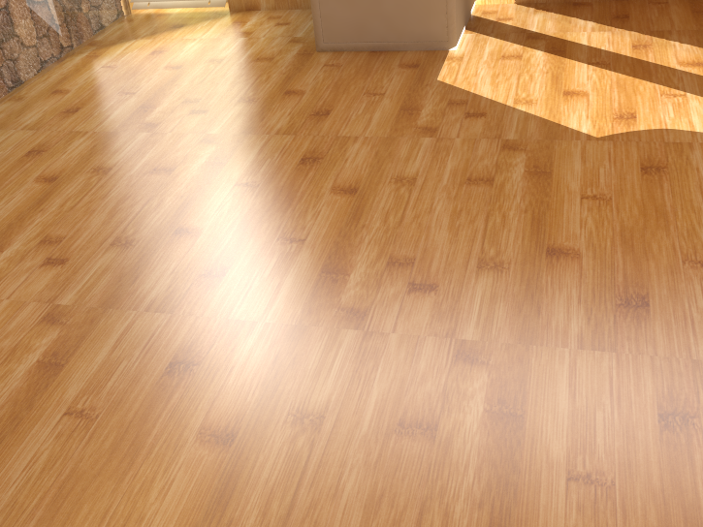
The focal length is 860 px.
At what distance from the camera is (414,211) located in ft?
6.41

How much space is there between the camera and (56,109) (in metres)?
2.71

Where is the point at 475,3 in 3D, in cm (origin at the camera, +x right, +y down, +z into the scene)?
(47, -98, 321)

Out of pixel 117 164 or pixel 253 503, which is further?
pixel 117 164

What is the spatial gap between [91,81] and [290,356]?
175cm

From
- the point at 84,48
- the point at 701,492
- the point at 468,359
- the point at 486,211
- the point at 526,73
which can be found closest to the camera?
the point at 701,492

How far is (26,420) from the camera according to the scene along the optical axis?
147 cm

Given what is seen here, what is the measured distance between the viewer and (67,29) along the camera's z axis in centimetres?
313

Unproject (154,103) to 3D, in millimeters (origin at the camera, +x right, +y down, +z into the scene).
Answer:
(-622, -507, 2673)

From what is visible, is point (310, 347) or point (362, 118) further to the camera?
point (362, 118)

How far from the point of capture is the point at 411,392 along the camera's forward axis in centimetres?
145

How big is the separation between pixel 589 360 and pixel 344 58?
65.8 inches

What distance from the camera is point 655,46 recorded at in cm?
267

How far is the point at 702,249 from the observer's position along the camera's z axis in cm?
173

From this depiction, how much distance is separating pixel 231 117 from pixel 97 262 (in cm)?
78

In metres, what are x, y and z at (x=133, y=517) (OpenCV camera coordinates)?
(-0.32, 0.37, 1.27)

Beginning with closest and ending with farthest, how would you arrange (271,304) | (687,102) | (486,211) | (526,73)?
(271,304) < (486,211) < (687,102) < (526,73)

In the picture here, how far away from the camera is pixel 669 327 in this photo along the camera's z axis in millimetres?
1533

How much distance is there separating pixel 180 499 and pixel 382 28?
1.95 metres

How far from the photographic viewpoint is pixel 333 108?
250 cm

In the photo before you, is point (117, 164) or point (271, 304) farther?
point (117, 164)

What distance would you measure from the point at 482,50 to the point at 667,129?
0.79 metres

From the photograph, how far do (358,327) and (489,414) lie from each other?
322mm
